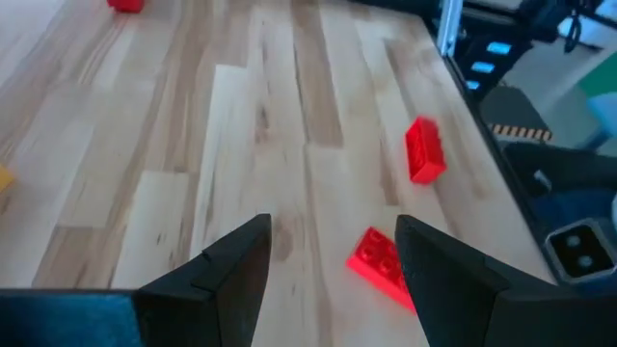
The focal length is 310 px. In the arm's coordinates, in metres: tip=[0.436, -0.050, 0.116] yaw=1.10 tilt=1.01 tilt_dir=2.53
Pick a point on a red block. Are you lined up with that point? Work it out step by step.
Red block: at (425, 153)
Spot straight below the gripper: (285, 317)
Gap right in the picture ≈ 0.118 m
Gap up in the picture ≈ 0.141 m
Picture right, in the arm's axes = (cos(yaw), sin(yaw)) = (cos(1.10), sin(1.10)) = (0.454, 0.891)
Picture up, in the arm's axes = (-sin(yaw), cos(yaw)) = (-0.891, 0.454)
Move = gap right · picture right + gap up · picture up = 0.118 · (0.454, 0.891) + 0.141 · (-0.891, 0.454) = (-0.072, 0.169) m
Target = tip + move = (0.436, -0.050) + (-0.072, 0.169) = (0.364, 0.119) m
Length of the move = √((-0.072)² + 0.169²) = 0.184 m
Lined up (within 0.02 m)? 0.184 ≥ 0.02, so no
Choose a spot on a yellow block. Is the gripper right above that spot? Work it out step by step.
Yellow block: at (7, 177)
Spot straight below the gripper: (285, 317)
Gap right in the picture ≈ -0.198 m
Gap up in the picture ≈ 0.074 m
Picture right, in the arm's axes = (cos(yaw), sin(yaw)) = (cos(1.10), sin(1.10)) = (0.454, 0.891)
Picture up, in the arm's axes = (-sin(yaw), cos(yaw)) = (-0.891, 0.454)
Move = gap right · picture right + gap up · picture up = -0.198 · (0.454, 0.891) + 0.074 · (-0.891, 0.454) = (-0.156, -0.143) m
Target = tip + move = (0.436, -0.050) + (-0.156, -0.143) = (0.280, -0.193) m
Length of the move = √((-0.156)² + (-0.143)²) = 0.212 m
Lined up (within 0.02 m)? 0.212 ≥ 0.02, so no
